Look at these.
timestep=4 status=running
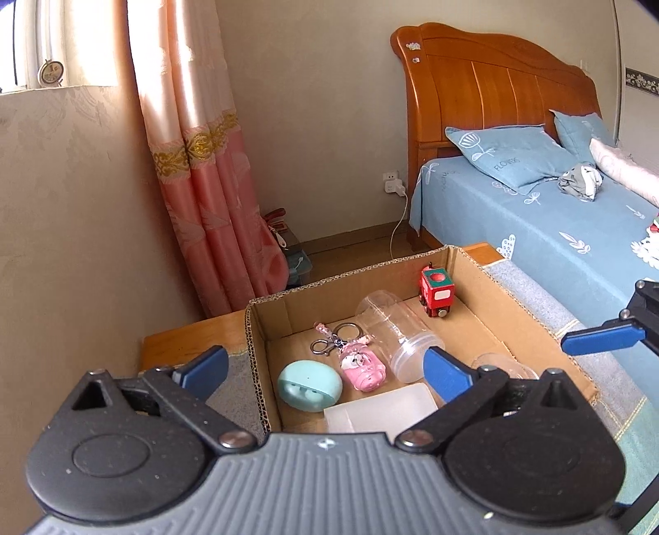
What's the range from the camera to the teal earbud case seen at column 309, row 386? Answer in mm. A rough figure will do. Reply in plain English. It's roughly 260 mm from the lens.
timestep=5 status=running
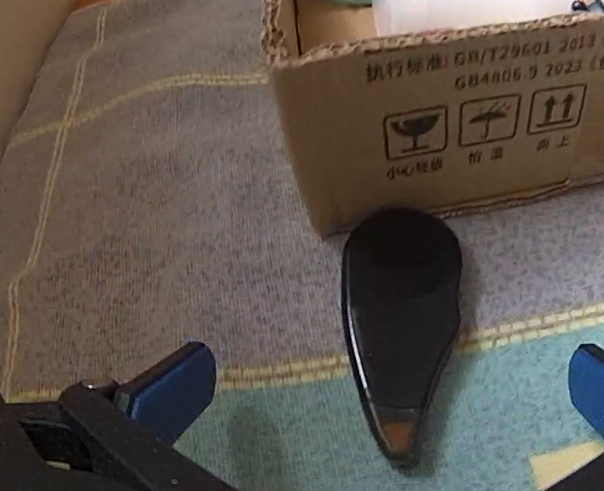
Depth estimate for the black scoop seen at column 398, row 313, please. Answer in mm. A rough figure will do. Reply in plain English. I'd estimate 167 mm.
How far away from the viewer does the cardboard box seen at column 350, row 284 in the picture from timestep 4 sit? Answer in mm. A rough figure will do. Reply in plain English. Depth: 333 mm.
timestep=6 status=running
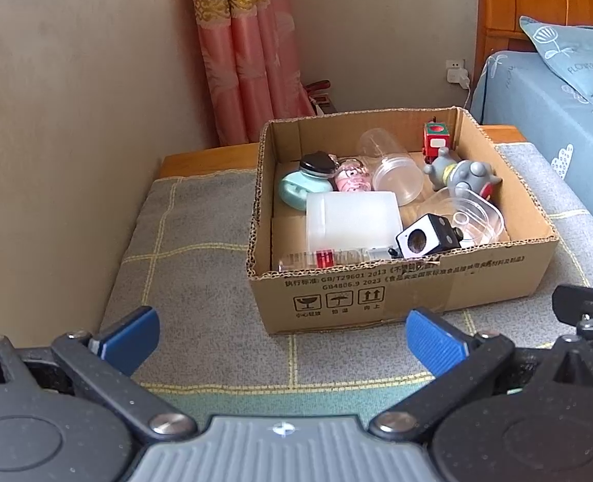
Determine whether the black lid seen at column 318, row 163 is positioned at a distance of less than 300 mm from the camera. no
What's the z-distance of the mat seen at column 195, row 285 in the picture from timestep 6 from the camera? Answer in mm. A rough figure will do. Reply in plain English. It's 363 mm away.
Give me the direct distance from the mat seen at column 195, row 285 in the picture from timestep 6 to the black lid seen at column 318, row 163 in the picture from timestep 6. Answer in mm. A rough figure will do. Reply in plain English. Around 188 mm, point to point.
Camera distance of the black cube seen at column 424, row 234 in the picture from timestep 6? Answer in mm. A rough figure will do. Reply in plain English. Depth: 274 mm.
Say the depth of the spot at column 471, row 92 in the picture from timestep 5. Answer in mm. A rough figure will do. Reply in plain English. About 156 mm from the camera.
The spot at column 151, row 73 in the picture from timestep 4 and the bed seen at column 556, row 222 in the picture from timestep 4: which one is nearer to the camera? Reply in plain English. I'd say the spot at column 151, row 73 in the picture from timestep 4.
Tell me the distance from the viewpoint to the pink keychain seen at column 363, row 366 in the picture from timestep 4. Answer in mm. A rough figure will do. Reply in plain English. The depth is 268 mm.
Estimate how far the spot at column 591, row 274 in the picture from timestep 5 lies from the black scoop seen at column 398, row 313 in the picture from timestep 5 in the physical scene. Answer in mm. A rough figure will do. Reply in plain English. It's about 73 mm.
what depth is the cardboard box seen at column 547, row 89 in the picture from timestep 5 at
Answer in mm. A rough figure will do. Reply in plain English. 158 mm.
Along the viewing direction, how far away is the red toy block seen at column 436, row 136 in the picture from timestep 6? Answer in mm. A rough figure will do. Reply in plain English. I'd say 413 mm.
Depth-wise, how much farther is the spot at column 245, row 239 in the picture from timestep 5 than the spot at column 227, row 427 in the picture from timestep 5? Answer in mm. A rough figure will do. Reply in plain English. 40 mm farther.
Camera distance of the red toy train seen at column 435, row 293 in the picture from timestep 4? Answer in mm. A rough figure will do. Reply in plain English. I'd say 314 mm.
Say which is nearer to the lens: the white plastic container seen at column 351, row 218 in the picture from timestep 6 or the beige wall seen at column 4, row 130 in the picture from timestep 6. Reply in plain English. The beige wall, I think.
